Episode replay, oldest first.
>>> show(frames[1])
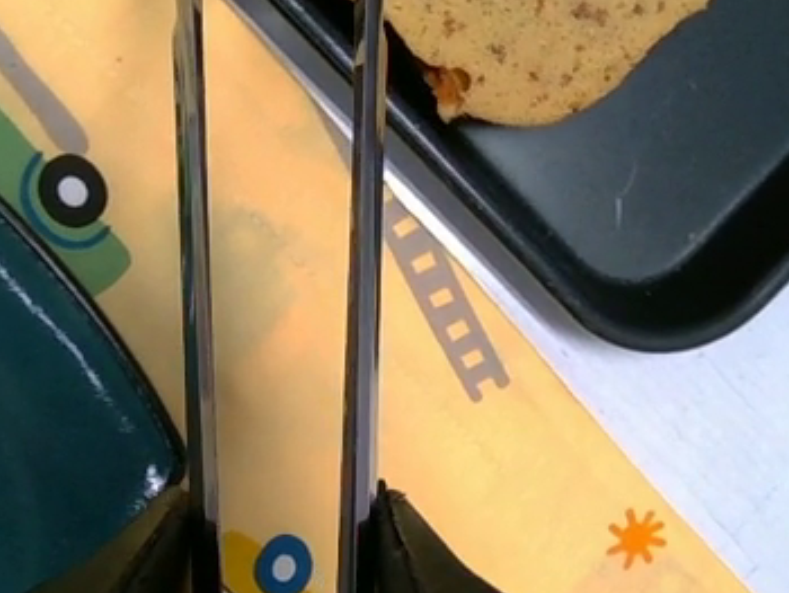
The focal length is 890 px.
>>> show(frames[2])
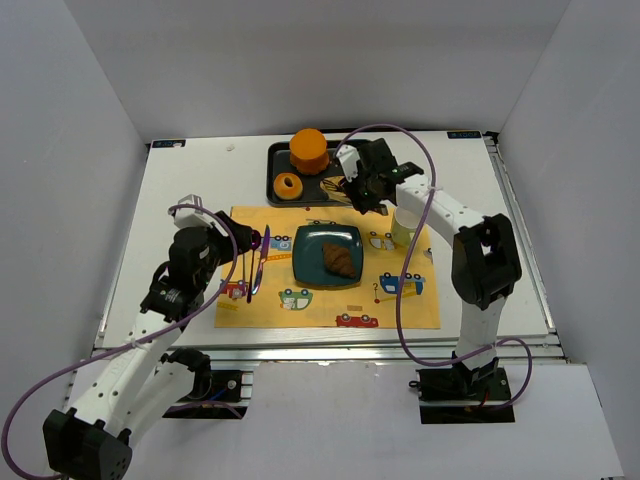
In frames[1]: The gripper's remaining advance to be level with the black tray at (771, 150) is 5.2 inches.
